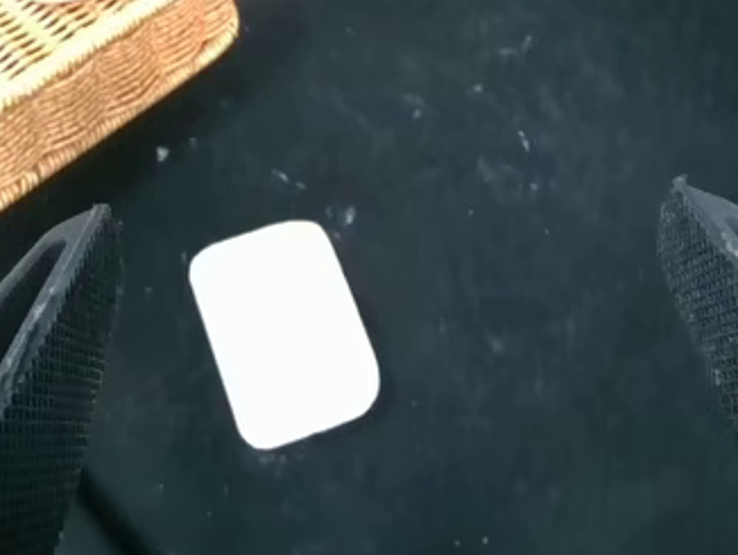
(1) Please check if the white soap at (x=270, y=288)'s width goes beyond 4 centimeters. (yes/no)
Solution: yes
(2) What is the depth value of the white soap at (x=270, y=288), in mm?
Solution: Around 297 millimeters.
